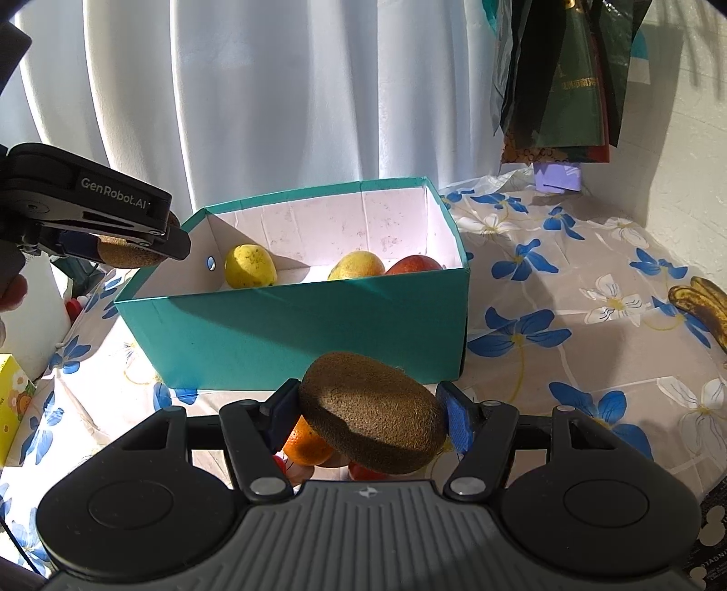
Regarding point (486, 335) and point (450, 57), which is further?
point (450, 57)

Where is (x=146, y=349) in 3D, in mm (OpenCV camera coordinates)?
(-202, 40, 260)

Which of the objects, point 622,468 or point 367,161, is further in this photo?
point 367,161

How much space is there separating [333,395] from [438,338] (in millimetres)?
140

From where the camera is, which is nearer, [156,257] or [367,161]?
[156,257]

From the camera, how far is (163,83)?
0.38 meters

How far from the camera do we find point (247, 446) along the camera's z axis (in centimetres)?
7.0

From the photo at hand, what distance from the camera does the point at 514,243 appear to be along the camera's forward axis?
0.44 metres

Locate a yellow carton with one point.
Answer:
(11, 404)

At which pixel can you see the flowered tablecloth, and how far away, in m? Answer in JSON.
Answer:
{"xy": [567, 291], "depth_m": 0.345}

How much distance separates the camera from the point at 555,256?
400mm

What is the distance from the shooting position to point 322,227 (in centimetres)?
41.1

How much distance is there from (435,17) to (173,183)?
1.744 feet

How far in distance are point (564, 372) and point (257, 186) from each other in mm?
541

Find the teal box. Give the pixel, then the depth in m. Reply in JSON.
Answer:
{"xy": [291, 336], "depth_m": 0.241}

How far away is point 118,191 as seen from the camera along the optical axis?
0.348 ft

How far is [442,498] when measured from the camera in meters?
0.05

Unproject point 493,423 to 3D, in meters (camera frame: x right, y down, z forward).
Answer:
(0.033, 0.031, 0.081)

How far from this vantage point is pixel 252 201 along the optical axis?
0.39 metres

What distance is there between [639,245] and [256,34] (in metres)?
0.69
